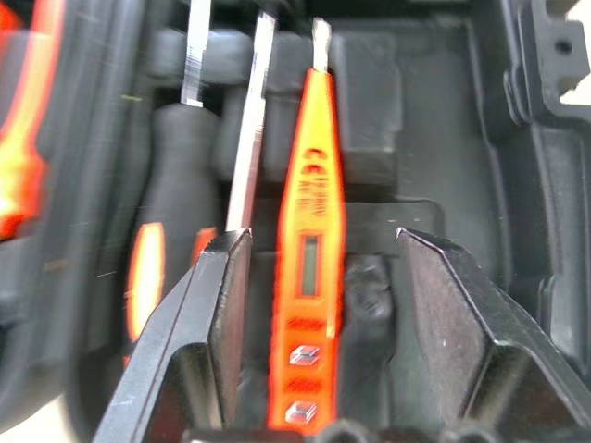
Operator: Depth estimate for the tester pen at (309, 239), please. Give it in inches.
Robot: Around 4.0 inches.
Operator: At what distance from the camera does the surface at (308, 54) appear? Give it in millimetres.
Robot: Depth: 118 millimetres.
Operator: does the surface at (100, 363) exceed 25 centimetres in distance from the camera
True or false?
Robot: false
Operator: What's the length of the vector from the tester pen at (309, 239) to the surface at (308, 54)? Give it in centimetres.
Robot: I get 6.2 centimetres.
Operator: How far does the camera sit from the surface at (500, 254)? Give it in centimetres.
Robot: That's 11.1 centimetres.
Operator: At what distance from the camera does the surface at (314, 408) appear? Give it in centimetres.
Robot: That's 9.3 centimetres.
